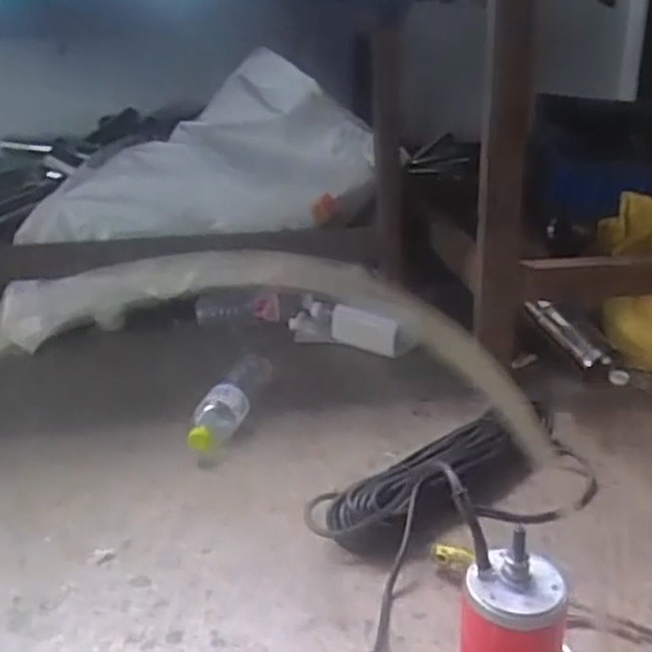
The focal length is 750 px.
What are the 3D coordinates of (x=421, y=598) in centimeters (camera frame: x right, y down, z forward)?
(10.0, 28.6, 80.1)

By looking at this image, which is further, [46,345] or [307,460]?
[46,345]

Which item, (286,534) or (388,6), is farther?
(388,6)

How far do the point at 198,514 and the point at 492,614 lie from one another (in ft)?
1.518

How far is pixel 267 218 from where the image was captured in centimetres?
139.5

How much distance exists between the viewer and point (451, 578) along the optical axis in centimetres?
82.0

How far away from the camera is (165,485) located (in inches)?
38.61

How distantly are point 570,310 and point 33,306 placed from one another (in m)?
0.940

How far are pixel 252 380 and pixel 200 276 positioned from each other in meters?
0.303

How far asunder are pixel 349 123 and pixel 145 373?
0.614 m

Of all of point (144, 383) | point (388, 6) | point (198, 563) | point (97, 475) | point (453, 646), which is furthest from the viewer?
point (144, 383)

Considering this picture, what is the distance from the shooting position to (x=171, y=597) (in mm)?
810

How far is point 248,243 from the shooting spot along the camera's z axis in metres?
1.406

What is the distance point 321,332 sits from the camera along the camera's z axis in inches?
55.74

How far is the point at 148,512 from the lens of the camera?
928 mm

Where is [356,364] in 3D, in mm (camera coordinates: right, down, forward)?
(57, 71, 1391)

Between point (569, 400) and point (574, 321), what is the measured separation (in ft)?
0.497

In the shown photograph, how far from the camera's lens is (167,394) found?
1.379m

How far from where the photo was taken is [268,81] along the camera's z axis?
1.353 metres

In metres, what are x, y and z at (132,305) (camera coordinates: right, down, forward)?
(-0.357, -0.038, 1.385)

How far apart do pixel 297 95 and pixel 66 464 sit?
734 mm

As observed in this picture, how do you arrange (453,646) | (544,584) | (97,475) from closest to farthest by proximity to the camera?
1. (544,584)
2. (453,646)
3. (97,475)

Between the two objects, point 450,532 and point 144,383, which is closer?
point 450,532
